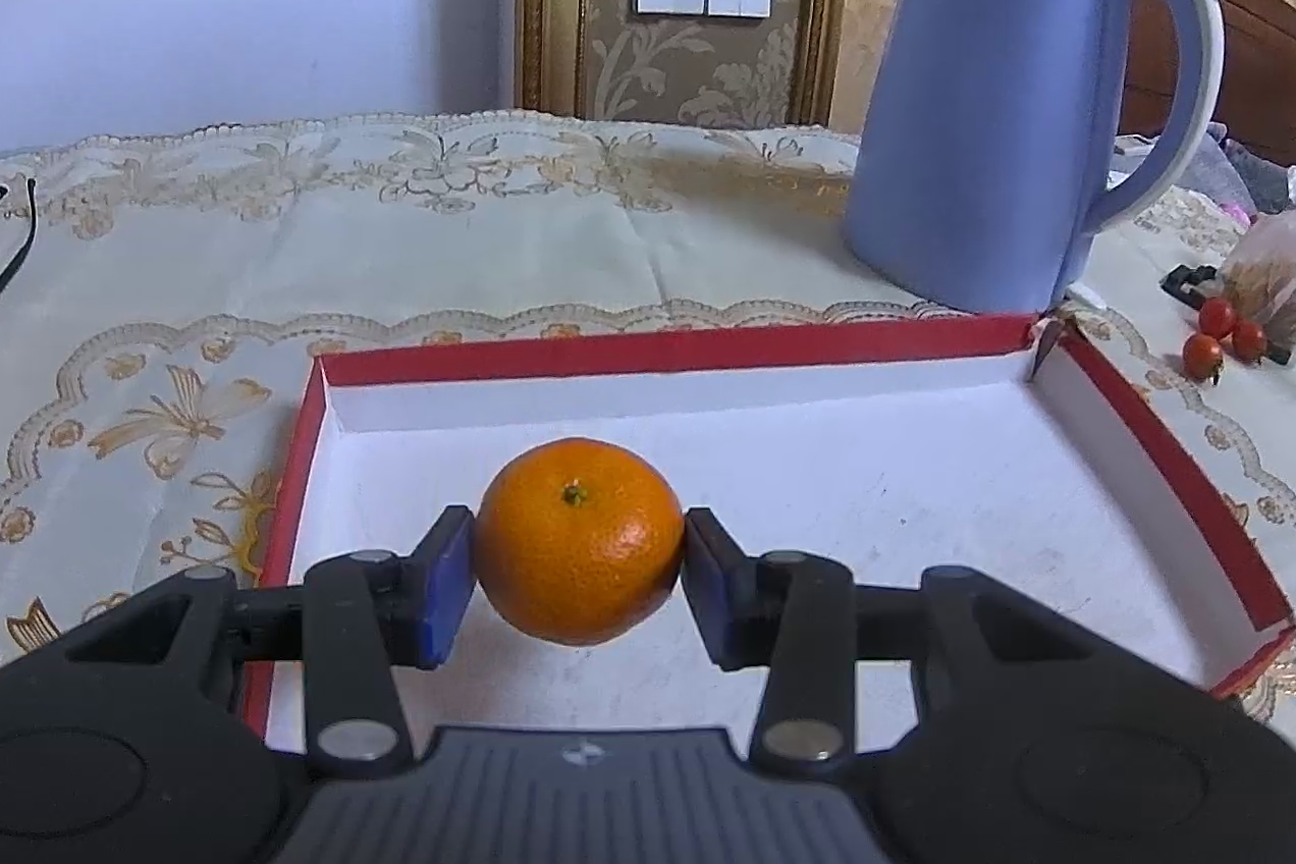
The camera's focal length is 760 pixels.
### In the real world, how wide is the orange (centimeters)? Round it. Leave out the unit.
4

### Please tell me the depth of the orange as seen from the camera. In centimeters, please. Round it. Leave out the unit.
13

